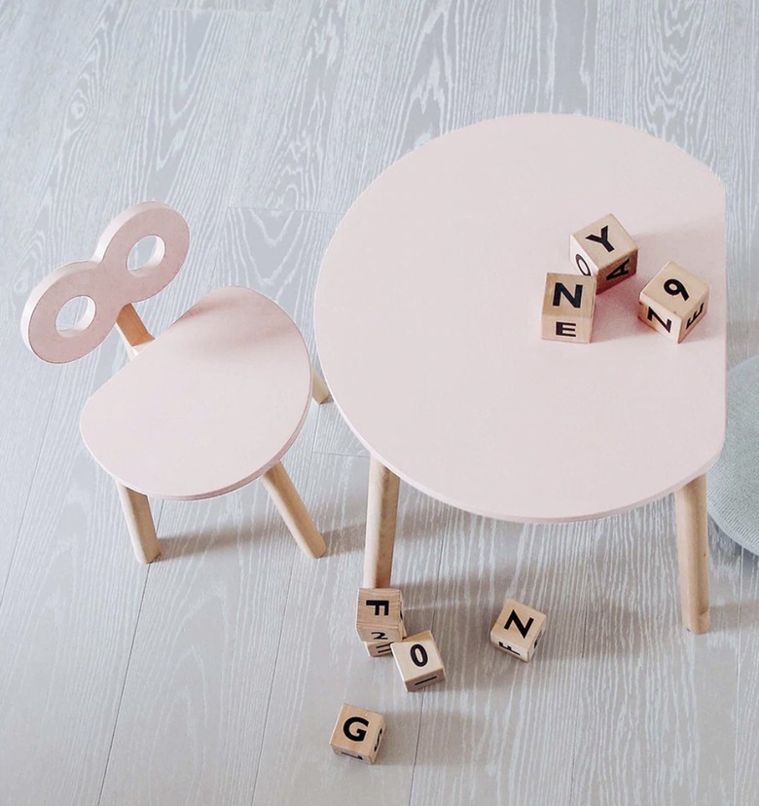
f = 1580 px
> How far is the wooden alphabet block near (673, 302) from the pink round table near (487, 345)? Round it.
They're about 22 centimetres apart.
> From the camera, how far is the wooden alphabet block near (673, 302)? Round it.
Close to 176 centimetres.
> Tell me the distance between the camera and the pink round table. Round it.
The camera is 182 centimetres from the pink round table.
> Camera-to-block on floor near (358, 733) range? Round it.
It's about 203 centimetres away.
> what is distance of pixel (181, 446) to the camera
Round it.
Maybe 194 centimetres.
